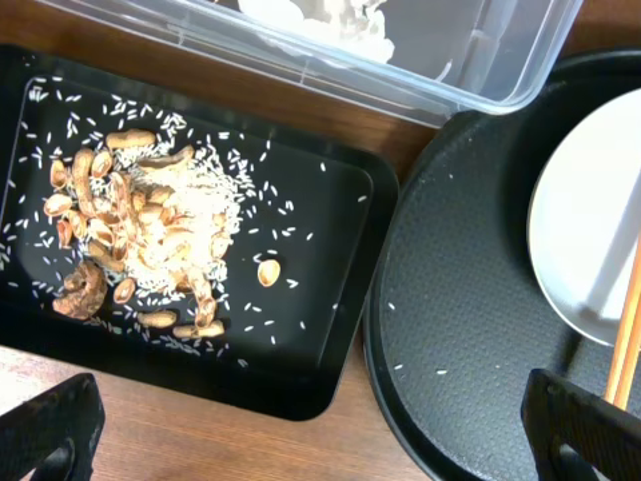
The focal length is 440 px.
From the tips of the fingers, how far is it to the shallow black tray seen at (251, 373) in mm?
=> about 248 mm
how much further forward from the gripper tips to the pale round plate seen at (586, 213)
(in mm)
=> about 222 mm
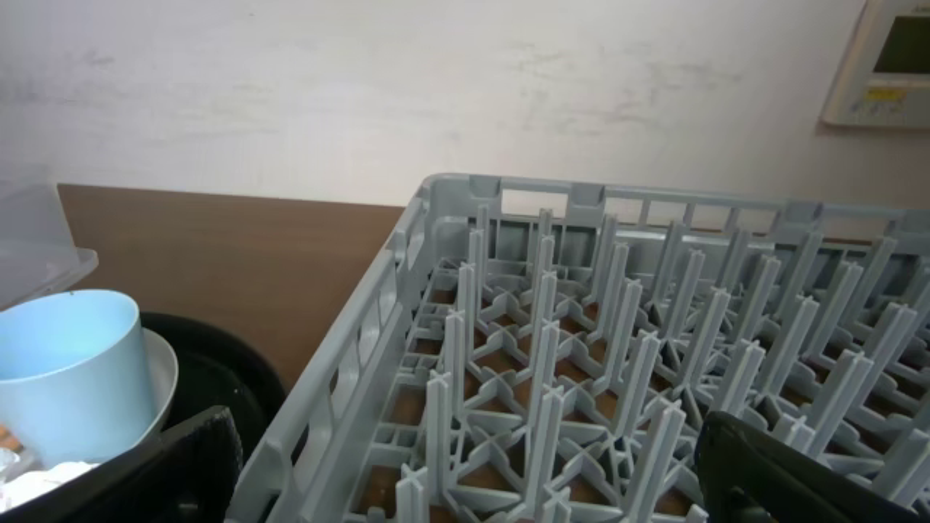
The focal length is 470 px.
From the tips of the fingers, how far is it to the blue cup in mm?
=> about 209 mm
